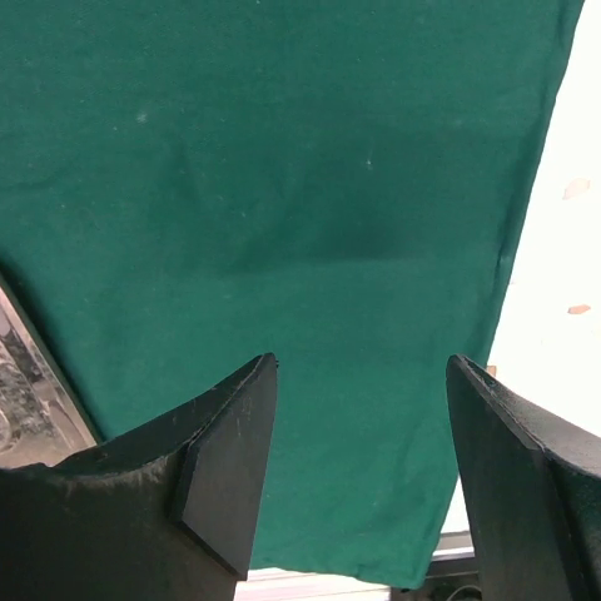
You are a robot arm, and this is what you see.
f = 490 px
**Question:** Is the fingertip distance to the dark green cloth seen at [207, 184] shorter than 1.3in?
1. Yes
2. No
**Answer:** 2

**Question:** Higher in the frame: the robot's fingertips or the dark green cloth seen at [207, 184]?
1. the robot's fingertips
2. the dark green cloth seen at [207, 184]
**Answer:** 2

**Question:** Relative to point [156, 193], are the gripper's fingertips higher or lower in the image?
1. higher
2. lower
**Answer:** 2

